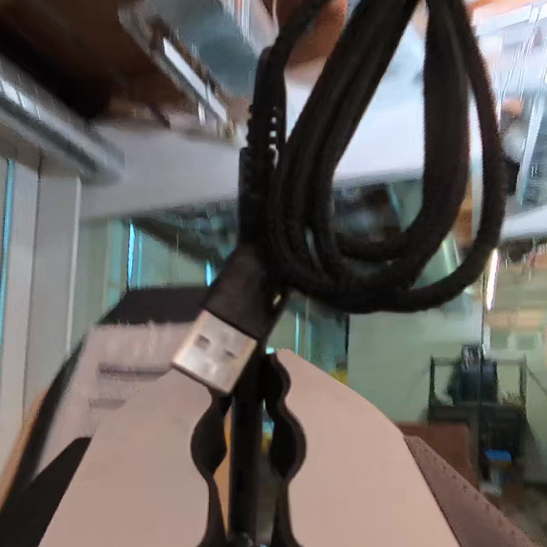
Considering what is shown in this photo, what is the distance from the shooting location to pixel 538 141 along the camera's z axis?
290.9 cm

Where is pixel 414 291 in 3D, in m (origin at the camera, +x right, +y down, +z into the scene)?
(0.030, 0.005, 0.105)

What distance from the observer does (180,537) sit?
6.6 centimetres

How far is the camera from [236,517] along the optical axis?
123 mm

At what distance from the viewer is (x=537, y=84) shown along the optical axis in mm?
2584

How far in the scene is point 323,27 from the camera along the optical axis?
131.01 inches

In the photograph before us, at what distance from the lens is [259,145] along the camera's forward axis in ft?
0.400

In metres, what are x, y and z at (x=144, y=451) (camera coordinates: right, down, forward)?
(-0.025, 0.034, 0.085)

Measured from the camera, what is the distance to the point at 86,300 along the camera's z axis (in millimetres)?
3890

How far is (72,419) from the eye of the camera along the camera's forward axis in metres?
0.567

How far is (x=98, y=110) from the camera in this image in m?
3.995

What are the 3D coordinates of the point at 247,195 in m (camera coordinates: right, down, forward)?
(-0.007, -0.017, 0.121)
